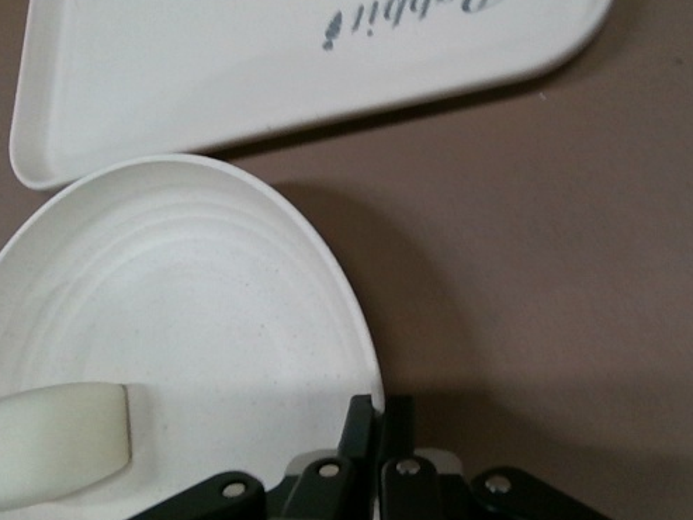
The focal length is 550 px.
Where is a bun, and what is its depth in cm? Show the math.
Position in the image: (42, 439)
Edge pixels: (35, 390), (54, 500)
Apparent span = √((54 − 35)² + (500 − 390)²) = 112 px
Real span ≈ 3.6 cm
Depth = focal length × real span ÷ apparent span = 550 × 3.6 ÷ 112 = 17.7 cm
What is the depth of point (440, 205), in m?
0.19
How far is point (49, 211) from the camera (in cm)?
20.8
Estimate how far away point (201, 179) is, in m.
0.20
